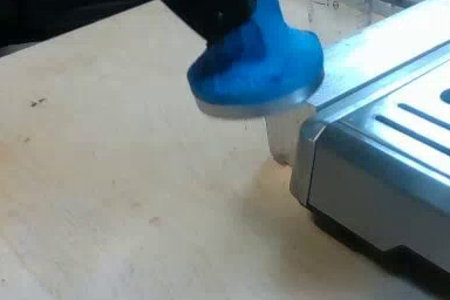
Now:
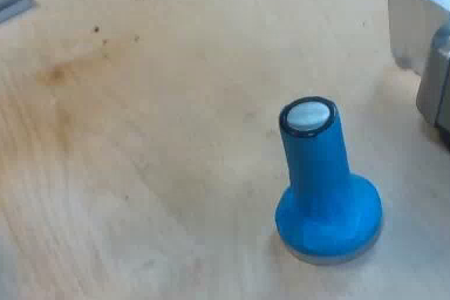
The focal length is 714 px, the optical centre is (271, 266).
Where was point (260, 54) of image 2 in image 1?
[148, 153]
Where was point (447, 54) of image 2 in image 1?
[312, 140]
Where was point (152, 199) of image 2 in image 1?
[30, 282]
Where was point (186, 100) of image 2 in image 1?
[73, 192]
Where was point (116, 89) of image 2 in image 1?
[2, 184]
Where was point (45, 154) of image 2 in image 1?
out of view
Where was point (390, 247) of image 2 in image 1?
out of view
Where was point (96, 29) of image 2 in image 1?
out of view
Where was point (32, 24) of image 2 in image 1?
out of view
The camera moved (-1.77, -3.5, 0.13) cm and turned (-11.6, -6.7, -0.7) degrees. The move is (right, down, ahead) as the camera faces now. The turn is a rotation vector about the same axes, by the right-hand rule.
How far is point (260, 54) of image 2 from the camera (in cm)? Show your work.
In image 1: (148, 153)
Lens distortion: small
With the camera's turn undone = (148, 153) rotated by (11.6, 6.7, 0.7) degrees = (231, -1)
Parallax in y = -1 - 54 = -55 px
Pixels from centre = -1 - 266 = -267 px
Depth = (focal length × move down - pixels from centre × move ahead) / parallax = (714 × (-3.5) - (-267) × 0.13) / (-55) = (-2499 - (-34.71)) / (-55) = -2464.29 / (-55) = 44.8 cm
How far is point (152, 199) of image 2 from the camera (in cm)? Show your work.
In image 1: (30, 282)
Lens distortion: small
With the camera's turn undone = (30, 282) rotated by (11.6, 6.7, 0.7) degrees = (118, 135)
Parallax in y = 135 - 199 = -64 px
Pixels from centre = 135 - 266 = -131 px
Depth = (focal length × move down - pixels from centre × move ahead) / parallax = (714 × (-3.5) - (-131) × 0.13) / (-64) = (-2499 - (-17.03)) / (-64) = -2481.97 / (-64) = 38.8 cm
